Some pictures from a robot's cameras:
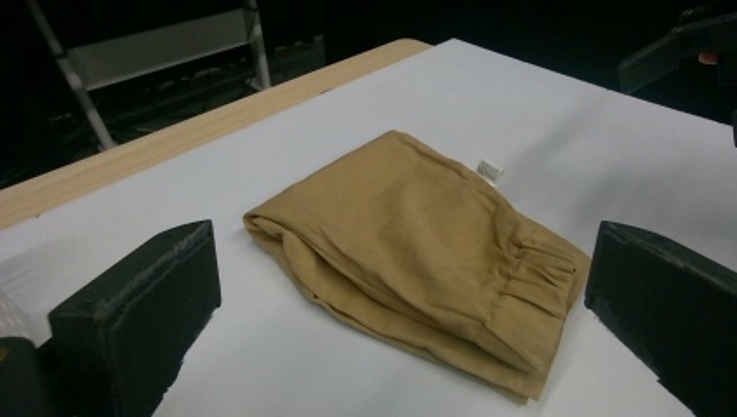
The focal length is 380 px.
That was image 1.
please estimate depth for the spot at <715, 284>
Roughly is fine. 6cm
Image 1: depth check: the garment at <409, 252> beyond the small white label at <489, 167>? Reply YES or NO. NO
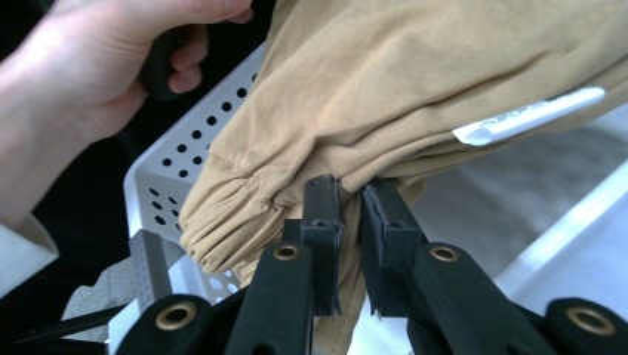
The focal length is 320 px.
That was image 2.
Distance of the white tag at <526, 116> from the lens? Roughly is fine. 8cm
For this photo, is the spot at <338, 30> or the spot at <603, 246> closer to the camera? the spot at <338, 30>
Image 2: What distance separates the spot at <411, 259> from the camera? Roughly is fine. 8cm
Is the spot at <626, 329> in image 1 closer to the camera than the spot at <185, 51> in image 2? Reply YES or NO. YES
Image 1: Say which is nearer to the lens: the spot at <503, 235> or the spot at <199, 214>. the spot at <503, 235>
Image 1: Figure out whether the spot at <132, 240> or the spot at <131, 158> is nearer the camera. the spot at <132, 240>
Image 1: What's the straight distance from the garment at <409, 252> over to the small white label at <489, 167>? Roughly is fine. 11cm
